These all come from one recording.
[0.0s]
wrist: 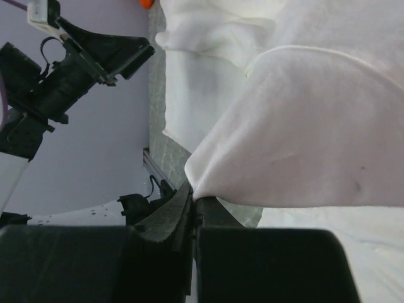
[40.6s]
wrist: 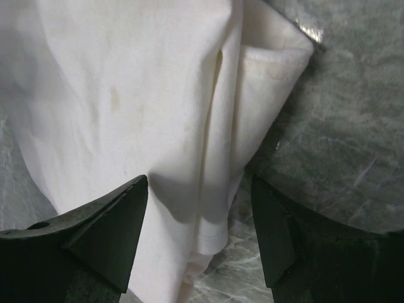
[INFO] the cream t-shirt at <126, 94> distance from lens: 0.15 m
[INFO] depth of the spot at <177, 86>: 0.12 m
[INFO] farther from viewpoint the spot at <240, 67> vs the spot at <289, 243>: The spot at <240, 67>
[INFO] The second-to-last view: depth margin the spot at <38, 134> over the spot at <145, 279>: 0.35 m
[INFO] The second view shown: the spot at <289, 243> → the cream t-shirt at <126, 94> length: 0.12 m
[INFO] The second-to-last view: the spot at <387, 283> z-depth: 0.24 m
